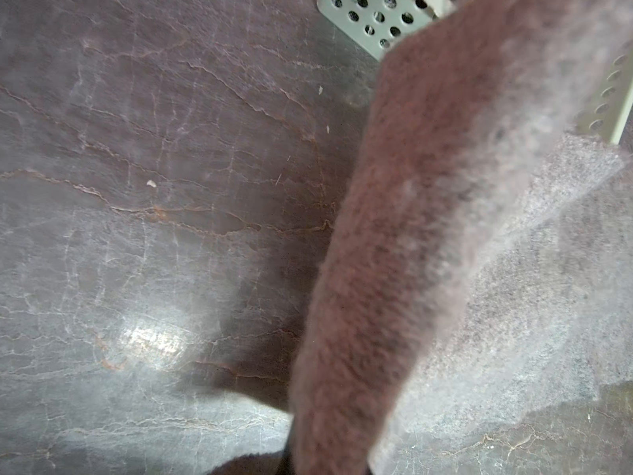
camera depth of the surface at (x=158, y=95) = 18.5 centimetres
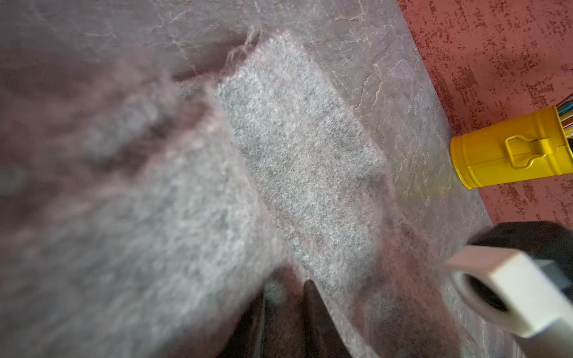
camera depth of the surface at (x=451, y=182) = 32.3 centimetres
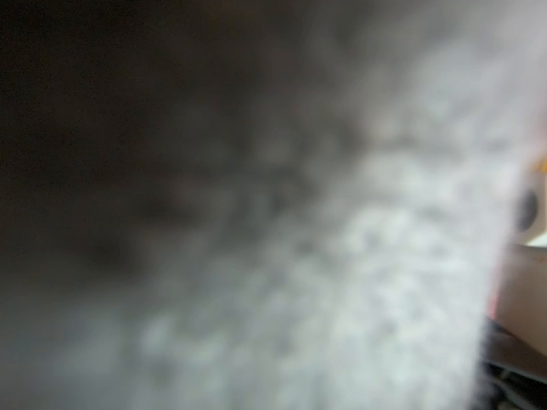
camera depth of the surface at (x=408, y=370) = 5.5 centimetres
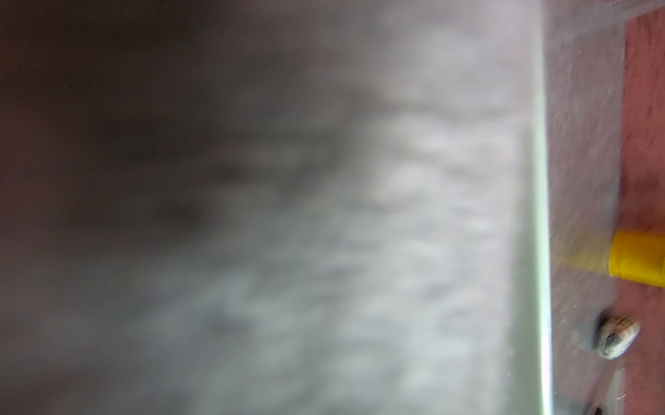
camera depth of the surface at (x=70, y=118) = 7.9 centimetres
